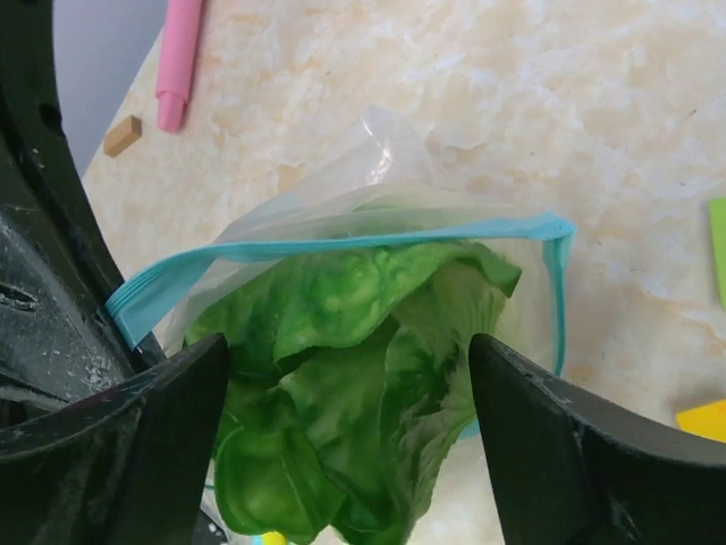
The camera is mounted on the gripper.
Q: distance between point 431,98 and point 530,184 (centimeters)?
10.5 cm
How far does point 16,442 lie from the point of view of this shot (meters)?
0.069 m
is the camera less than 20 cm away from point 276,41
No
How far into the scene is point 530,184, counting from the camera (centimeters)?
29.5 cm
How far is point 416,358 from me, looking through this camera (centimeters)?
13.5 cm
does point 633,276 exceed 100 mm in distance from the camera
Yes
